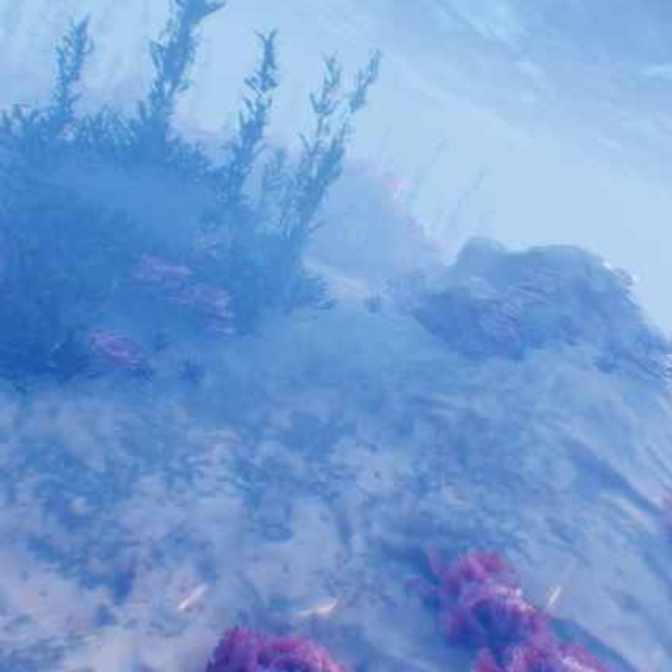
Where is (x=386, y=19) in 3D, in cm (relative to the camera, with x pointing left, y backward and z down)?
(-313, -2908, -1926)

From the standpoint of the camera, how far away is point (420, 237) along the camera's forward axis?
23273 millimetres

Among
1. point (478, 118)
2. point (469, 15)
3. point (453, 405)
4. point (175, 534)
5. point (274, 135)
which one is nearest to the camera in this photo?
point (175, 534)

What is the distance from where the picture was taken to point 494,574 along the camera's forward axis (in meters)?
7.50

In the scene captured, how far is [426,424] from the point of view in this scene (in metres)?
10.5

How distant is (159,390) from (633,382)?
11.0 meters

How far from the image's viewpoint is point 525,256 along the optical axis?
1474 centimetres

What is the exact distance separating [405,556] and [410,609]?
880 mm

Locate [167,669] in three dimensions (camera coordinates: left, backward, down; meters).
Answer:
(1.77, -6.14, 3.58)

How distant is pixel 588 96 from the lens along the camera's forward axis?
83.2 feet

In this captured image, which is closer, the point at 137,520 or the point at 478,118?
the point at 137,520

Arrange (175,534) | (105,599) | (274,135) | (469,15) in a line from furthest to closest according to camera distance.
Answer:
1. (274,135)
2. (469,15)
3. (175,534)
4. (105,599)

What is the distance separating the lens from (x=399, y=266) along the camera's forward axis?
853 inches

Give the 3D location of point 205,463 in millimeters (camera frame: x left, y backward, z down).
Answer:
(2109, -9059, 2070)

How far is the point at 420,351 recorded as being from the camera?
1324cm

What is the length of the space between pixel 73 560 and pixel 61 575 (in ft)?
0.81

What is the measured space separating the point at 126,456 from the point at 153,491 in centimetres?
77

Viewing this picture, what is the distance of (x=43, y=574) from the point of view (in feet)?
23.3

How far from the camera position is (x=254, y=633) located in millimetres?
6068

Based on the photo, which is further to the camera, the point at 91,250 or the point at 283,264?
the point at 283,264

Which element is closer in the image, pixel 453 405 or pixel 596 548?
pixel 596 548

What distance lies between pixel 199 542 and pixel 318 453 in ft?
8.40

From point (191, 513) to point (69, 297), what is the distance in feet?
17.3
